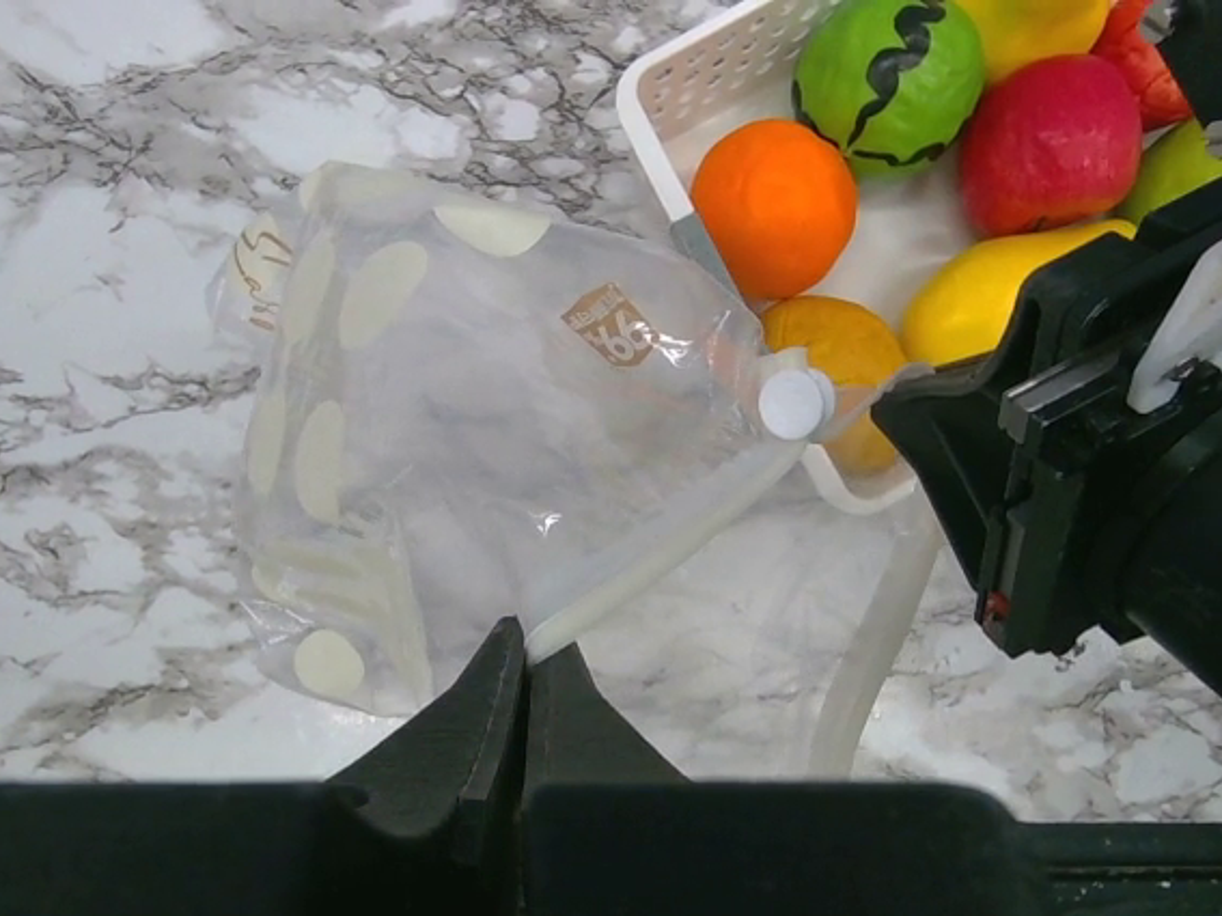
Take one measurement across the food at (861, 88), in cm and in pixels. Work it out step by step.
Real size ≈ 7.8 cm
Endpoints: (794, 88), (981, 88)
Apparent size = 981 - 794 = 187 px
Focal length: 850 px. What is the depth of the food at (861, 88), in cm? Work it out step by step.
Distance = focal length · real size / apparent size = 850 · 7.8 / 187 = 35.5 cm
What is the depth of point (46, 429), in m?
0.427
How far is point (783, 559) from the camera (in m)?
0.434
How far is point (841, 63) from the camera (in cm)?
35.4
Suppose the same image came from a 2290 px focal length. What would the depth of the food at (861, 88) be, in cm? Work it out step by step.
Distance = focal length · real size / apparent size = 2290 · 7.8 / 187 = 95.5 cm
